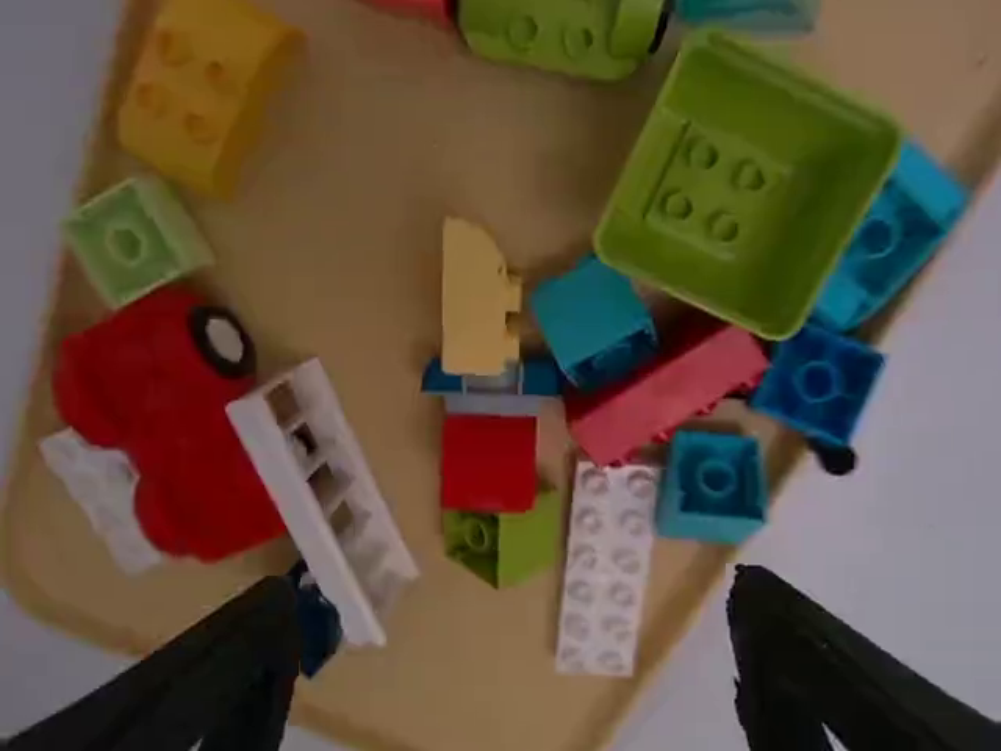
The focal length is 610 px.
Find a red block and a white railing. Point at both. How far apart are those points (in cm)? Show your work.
Red block: pixel (490, 460), depth ≈ 21.5 cm
White railing: pixel (321, 501), depth ≈ 21.1 cm
Offset across the image ≈ 6.0 cm
Depth offset = 21.5 − 21.1 = 0.4 cm
Straight-line distance = √(offset across the image² + depth offset²) = √(6.0² + 0.4²) = 6.0 cm
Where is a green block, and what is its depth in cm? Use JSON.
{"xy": [502, 540], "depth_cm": 21.9}
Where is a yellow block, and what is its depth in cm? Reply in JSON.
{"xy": [205, 86], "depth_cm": 18.9}
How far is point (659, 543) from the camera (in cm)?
24.4
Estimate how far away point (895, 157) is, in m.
0.16
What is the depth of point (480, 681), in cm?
27.0
